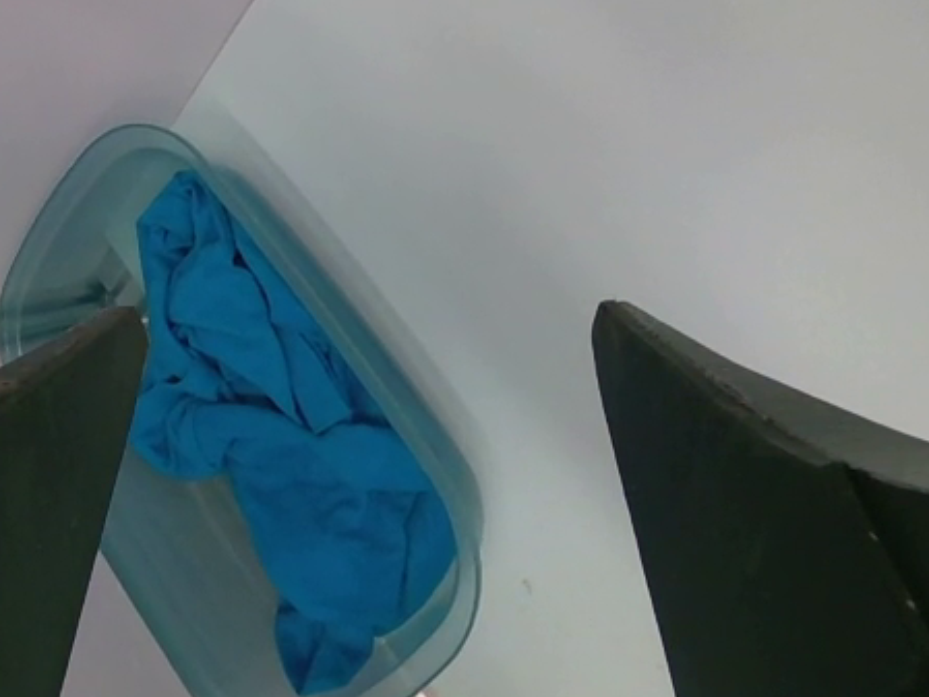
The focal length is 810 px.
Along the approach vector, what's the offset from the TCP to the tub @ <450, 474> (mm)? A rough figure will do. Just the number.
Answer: 84
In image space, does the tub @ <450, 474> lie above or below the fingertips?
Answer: below
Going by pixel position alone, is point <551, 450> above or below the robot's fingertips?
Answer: below
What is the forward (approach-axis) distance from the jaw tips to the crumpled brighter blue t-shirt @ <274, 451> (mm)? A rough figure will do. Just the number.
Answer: 131
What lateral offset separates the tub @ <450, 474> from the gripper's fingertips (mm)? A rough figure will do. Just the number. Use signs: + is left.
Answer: -41
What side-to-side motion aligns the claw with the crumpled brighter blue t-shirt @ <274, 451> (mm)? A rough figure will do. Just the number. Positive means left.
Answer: 59
